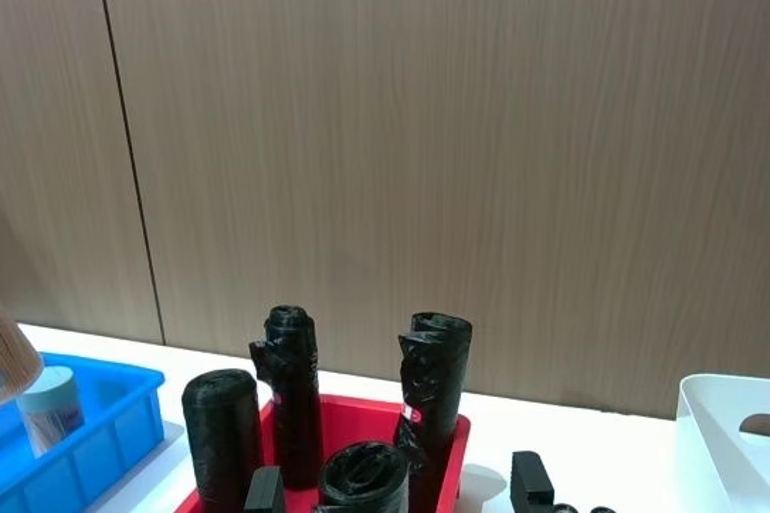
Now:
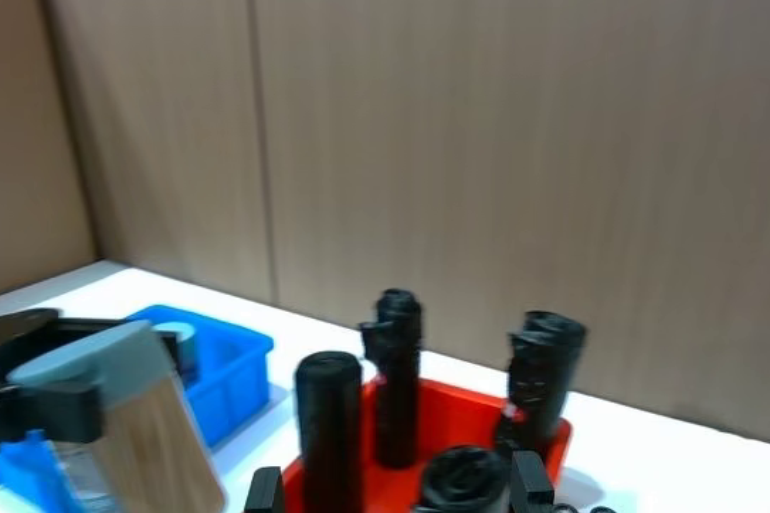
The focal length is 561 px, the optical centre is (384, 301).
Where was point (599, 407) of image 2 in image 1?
[491, 403]
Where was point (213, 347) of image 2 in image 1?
[96, 389]
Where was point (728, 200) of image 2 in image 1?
[582, 199]
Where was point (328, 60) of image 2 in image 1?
[197, 87]
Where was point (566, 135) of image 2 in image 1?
[435, 148]
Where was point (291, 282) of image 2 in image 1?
[179, 318]
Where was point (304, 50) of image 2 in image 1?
[171, 78]
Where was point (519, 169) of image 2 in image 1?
[396, 183]
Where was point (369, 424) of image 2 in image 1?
[271, 447]
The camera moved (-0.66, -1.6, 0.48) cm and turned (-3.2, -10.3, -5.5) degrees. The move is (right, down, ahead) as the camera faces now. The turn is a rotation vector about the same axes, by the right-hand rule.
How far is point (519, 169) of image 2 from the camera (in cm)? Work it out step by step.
Match in image 1: (396, 183)
Lens distortion: small
Corrected for the turn = (396, 183) rotated by (3.2, 10.3, 5.5) degrees = (512, 154)
Shift in y = 154 - 169 = -15 px
Pixels from centre = 154 - 301 = -147 px
Depth = (focal length × move down - pixels from centre × move ahead) / shift = (561 × (-1.6) - (-147) × 0.48) / (-15) = (-897.6 - (-70.56)) / (-15) = -827.04 / (-15) = 55.1 cm
